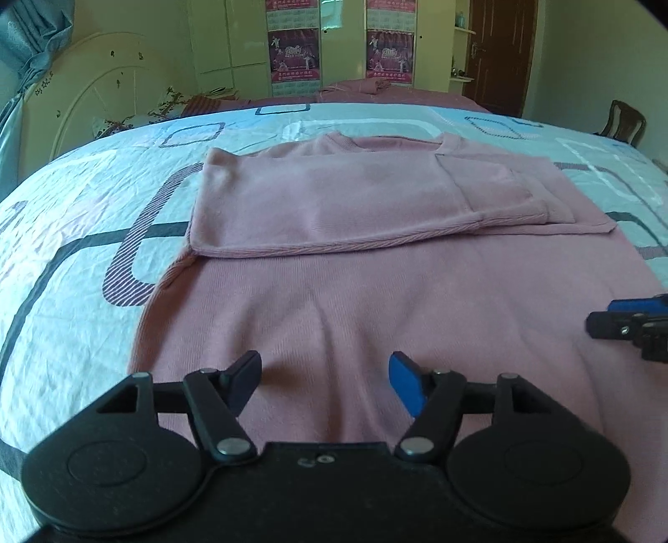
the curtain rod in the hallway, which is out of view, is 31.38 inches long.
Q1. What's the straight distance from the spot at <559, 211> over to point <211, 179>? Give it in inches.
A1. 14.9 inches

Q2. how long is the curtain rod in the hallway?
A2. the curtain rod in the hallway is 31.38 inches long.

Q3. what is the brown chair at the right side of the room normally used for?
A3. sitting on

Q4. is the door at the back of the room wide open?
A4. no, the door looks shut.

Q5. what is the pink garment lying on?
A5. it's lying on a bed with a light blue patterned sheet.

